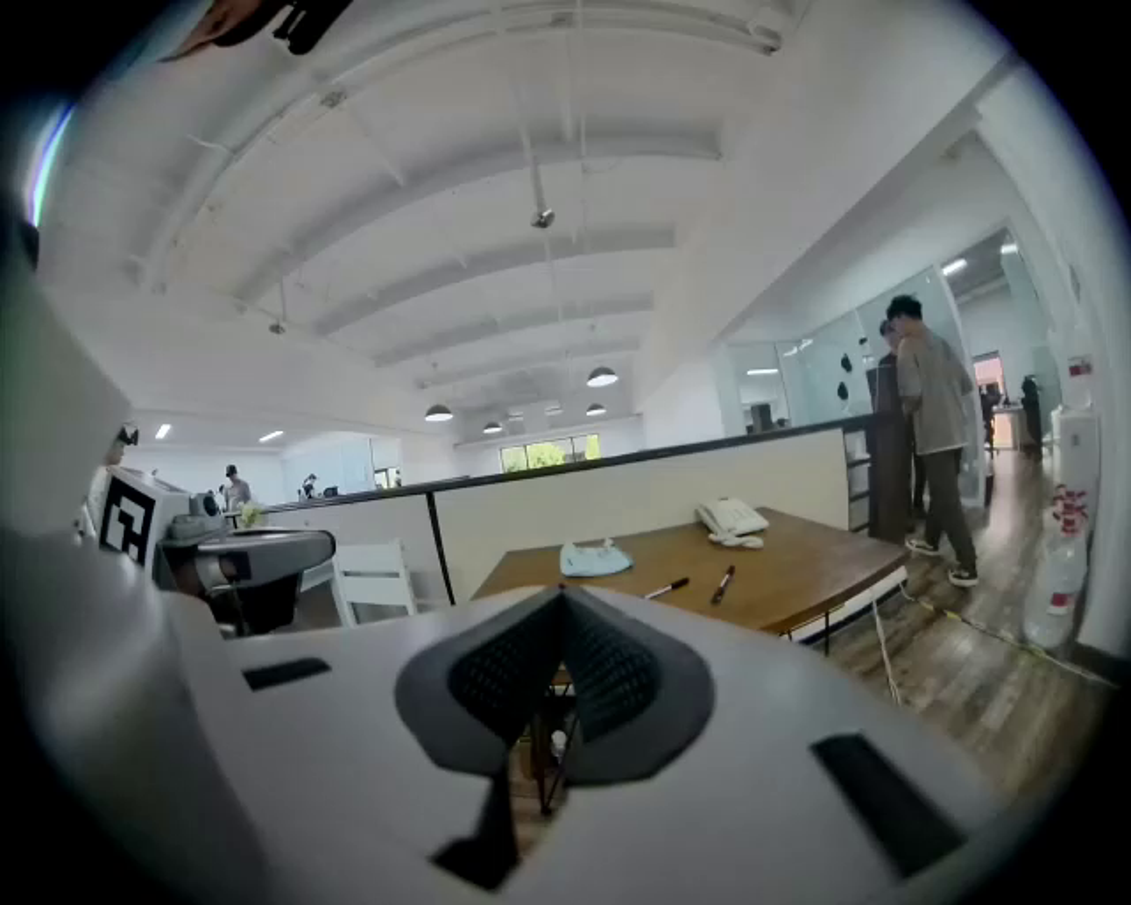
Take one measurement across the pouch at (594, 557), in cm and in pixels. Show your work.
Real size ≈ 17.5 cm
Endpoints: (560, 560), (625, 555)
Size in pixels = √((625 − 560)² + (560 − 555)²) = 65 px
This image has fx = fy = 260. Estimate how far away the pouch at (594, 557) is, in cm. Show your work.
Distance = focal length × real size / size in pixels = 260 × 17.5 / 65 = 70.0 cm
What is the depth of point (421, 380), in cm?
494.4
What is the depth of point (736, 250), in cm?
196.0
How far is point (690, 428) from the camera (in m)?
4.14
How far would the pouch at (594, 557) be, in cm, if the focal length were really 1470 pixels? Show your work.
Distance = focal length × real size / size in pixels = 1470 × 17.5 / 65 = 395.8 cm
